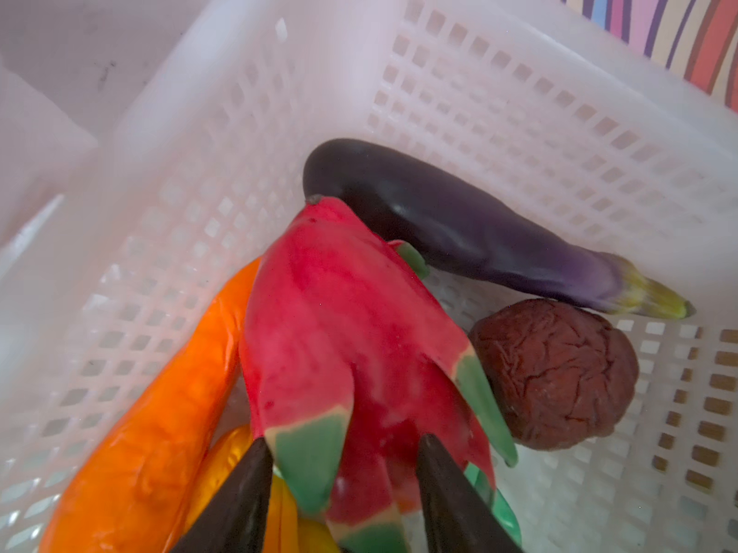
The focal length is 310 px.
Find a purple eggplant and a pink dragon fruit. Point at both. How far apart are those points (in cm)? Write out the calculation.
Purple eggplant: at (461, 225), depth ≈ 14.5 cm
Pink dragon fruit: at (332, 335), depth ≈ 9.0 cm
Difference in the image plane ≈ 7.0 cm
Depth difference = 14.5 − 9.0 = 5.5 cm
Straight-line distance = √(difference in the image plane² + depth difference²) = √(7.0² + 5.5²) = 8.9 cm
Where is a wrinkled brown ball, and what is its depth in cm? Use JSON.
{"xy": [553, 373], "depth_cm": 13.5}
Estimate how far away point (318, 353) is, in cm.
8.8
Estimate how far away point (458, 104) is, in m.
0.159
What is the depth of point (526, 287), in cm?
15.1
